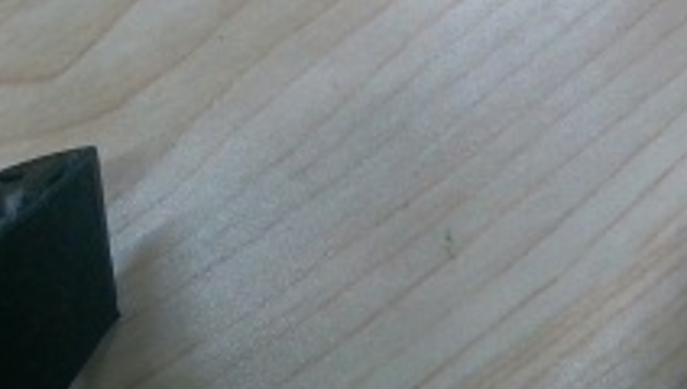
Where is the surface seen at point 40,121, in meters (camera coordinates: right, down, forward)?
(-0.046, -0.011, 0.110)

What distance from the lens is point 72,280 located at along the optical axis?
3.16 inches

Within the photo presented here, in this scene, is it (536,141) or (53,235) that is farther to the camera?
(536,141)

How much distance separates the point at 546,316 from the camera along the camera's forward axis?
9.5cm

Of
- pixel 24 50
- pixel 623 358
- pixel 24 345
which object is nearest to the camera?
pixel 24 345

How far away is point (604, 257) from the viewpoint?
98 millimetres

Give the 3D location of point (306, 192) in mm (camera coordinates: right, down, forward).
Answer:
(-5, 0, 104)

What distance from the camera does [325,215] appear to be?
0.336 feet

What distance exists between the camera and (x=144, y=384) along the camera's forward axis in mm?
95

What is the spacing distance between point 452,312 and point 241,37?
0.181ft

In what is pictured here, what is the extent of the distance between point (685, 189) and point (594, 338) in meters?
0.027

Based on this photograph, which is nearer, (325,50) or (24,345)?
(24,345)

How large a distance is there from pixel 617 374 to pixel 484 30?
5.6 centimetres

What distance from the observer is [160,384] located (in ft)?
0.311

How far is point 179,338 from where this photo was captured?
0.318 feet

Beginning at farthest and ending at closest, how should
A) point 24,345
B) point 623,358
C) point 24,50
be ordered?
point 24,50 → point 623,358 → point 24,345

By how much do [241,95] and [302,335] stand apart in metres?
0.039

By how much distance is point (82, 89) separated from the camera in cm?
11.2

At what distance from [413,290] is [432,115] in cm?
2.7

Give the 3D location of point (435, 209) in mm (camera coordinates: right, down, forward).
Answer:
(14, 2, 102)

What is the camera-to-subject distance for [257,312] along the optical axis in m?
0.098
